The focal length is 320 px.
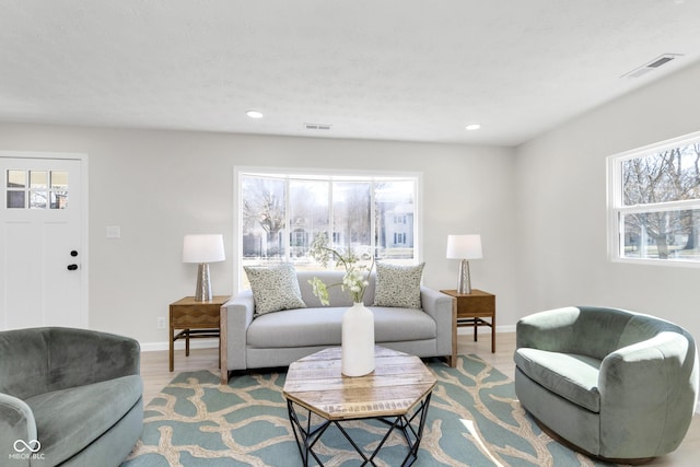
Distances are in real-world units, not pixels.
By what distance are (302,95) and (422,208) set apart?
2.06m

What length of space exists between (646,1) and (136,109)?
12.2 feet

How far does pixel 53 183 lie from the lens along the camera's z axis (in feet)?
11.1

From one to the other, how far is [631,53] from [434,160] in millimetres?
2153

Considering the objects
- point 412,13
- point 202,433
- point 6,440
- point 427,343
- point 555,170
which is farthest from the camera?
point 555,170

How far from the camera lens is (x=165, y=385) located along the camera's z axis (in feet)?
8.80

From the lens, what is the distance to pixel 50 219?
3.37 meters

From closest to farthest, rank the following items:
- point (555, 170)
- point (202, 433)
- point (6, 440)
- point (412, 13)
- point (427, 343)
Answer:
point (6, 440)
point (412, 13)
point (202, 433)
point (427, 343)
point (555, 170)

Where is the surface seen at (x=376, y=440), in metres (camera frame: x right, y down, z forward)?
(0.16, 1.23, 1.93)

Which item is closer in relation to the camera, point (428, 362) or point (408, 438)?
point (408, 438)

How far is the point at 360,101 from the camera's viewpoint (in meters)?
2.79

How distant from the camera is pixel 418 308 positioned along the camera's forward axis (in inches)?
129

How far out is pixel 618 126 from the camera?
2.79 m

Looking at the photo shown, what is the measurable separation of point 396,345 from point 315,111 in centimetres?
227

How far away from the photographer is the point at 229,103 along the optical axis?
283 centimetres

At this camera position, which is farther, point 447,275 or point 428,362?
point 447,275

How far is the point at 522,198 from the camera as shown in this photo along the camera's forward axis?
4.08 m

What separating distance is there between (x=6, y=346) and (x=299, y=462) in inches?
67.6

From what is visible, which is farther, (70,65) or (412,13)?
(70,65)

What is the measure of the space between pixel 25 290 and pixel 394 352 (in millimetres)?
3807

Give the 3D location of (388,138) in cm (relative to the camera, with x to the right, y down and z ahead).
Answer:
(46, -114, 386)

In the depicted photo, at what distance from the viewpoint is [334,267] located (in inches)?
156

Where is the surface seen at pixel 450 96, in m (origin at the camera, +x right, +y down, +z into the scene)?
(0.84, -1.15, 2.71)
